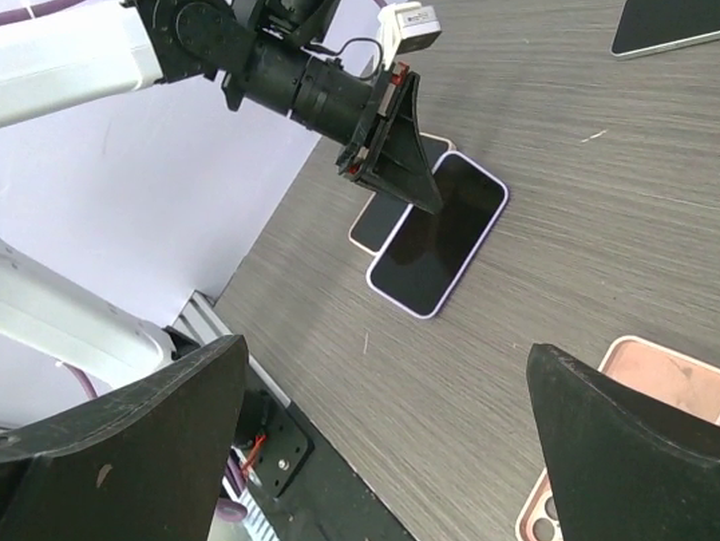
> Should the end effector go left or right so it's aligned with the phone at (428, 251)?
Should be right.
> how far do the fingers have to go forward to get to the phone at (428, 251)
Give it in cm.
The phone at (428, 251): 28.3 cm.
